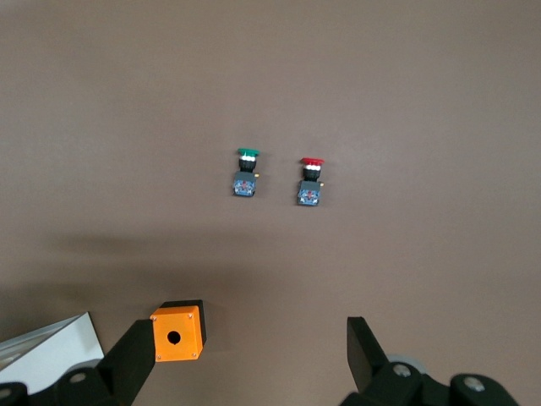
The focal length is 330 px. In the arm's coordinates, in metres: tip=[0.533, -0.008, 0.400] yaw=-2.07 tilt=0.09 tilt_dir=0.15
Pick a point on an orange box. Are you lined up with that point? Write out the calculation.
Orange box: pixel (177, 331)
Where the gripper would land: (277, 228)
Error right in the picture: about -0.164 m
Error up in the picture: about -0.163 m
Picture right, in the arm's axes = (cos(yaw), sin(yaw)) = (cos(-2.07), sin(-2.07)) = (-0.479, -0.878)
Picture up, in the arm's axes = (-sin(yaw), cos(yaw)) = (0.878, -0.479)
Move = error right * picture right + error up * picture up = -0.164 * (-0.479, -0.878) + (-0.163) * (0.878, -0.479) = (-0.065, 0.222) m
Goal = tip + move = (0.533, -0.008) + (-0.065, 0.222) = (0.468, 0.214) m
Distance to move = sqrt((-0.065)^2 + 0.222^2) = 0.231 m
Lined up (within 0.02 m)? 0.231 >= 0.02, so no
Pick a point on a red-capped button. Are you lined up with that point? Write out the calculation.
Red-capped button: pixel (311, 182)
Where the gripper would land: (277, 228)
Error right in the picture: about 0.058 m
Error up in the picture: about 0.079 m
Picture right, in the arm's axes = (cos(yaw), sin(yaw)) = (cos(-2.07), sin(-2.07)) = (-0.479, -0.878)
Picture up, in the arm's axes = (-sin(yaw), cos(yaw)) = (0.878, -0.479)
Move = error right * picture right + error up * picture up = 0.058 * (-0.479, -0.878) + 0.079 * (0.878, -0.479) = (0.042, -0.089) m
Goal = tip + move = (0.533, -0.008) + (0.042, -0.089) = (0.575, -0.097) m
Distance to move = sqrt(0.042^2 + (-0.089)^2) = 0.098 m
Lined up (within 0.02 m)? 0.098 >= 0.02, so no
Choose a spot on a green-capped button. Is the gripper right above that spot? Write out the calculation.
Green-capped button: pixel (246, 173)
Where the gripper would land: (277, 228)
Error right in the picture: about -0.049 m
Error up in the picture: about 0.095 m
Picture right, in the arm's axes = (cos(yaw), sin(yaw)) = (cos(-2.07), sin(-2.07)) = (-0.479, -0.878)
Picture up, in the arm's axes = (-sin(yaw), cos(yaw)) = (0.878, -0.479)
Move = error right * picture right + error up * picture up = -0.049 * (-0.479, -0.878) + 0.095 * (0.878, -0.479) = (0.107, -0.002) m
Goal = tip + move = (0.533, -0.008) + (0.107, -0.002) = (0.640, -0.010) m
Distance to move = sqrt(0.107^2 + (-0.002)^2) = 0.107 m
Lined up (within 0.02 m)? 0.107 >= 0.02, so no
